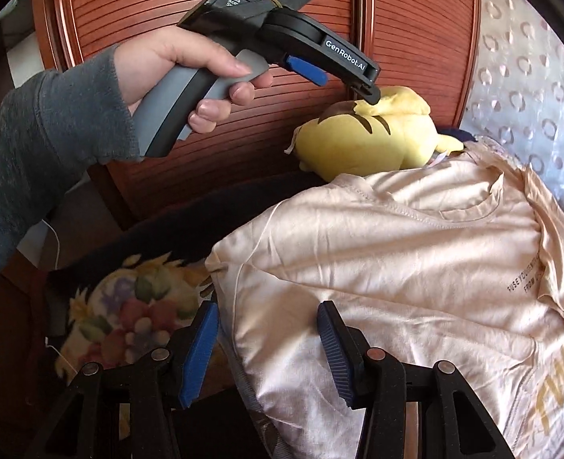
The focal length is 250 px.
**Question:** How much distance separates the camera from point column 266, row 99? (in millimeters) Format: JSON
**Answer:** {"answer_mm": 586}

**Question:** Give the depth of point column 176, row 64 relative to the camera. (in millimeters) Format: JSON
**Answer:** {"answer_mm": 134}

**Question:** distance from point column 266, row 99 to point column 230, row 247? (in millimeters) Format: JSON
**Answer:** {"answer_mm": 570}

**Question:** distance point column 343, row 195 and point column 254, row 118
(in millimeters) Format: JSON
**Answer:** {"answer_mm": 534}

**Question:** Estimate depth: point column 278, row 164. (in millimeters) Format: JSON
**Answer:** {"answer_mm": 748}

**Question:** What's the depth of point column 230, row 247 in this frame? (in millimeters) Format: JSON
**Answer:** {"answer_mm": 138}

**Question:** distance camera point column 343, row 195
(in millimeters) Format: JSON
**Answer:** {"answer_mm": 164}

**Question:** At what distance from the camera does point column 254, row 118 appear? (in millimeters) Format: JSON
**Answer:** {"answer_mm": 610}

